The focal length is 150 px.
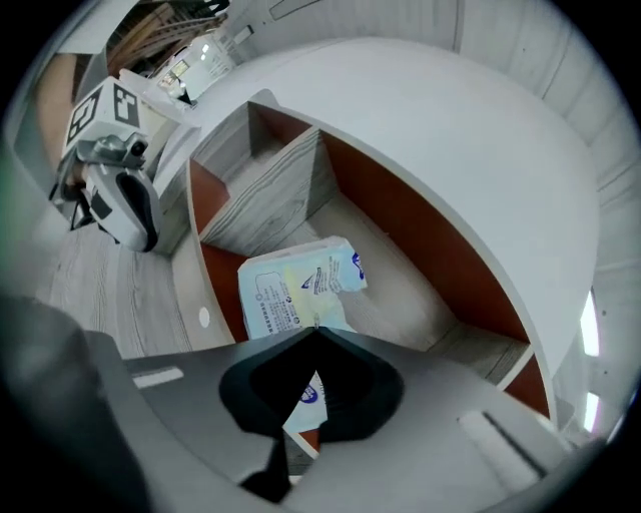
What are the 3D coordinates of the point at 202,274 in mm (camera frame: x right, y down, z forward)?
(-137, 23, 150)

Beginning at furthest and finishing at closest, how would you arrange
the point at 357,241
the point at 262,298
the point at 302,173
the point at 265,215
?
the point at 357,241 > the point at 265,215 > the point at 302,173 > the point at 262,298

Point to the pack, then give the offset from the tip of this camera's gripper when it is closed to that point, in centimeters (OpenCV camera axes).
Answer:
(295, 281), offset (-1.3, -3.1, 1.5)

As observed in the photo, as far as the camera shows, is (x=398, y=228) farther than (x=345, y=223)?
No

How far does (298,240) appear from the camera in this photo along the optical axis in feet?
0.882

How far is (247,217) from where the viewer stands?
18.9 centimetres

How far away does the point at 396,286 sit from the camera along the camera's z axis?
0.208 meters

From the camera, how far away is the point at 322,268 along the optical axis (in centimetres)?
12.2

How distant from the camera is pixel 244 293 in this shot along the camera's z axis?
122 millimetres

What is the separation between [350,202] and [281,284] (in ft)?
0.634

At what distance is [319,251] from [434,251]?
118 mm

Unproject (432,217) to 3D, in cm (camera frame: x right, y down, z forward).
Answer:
(9.1, -3.0, 10.6)

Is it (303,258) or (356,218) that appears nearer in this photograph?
(303,258)

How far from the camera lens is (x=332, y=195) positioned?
10.30 inches

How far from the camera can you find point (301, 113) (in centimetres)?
16.4

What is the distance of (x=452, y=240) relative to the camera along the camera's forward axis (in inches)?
3.91

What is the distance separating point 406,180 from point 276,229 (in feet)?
0.658

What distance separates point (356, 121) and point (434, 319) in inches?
17.20
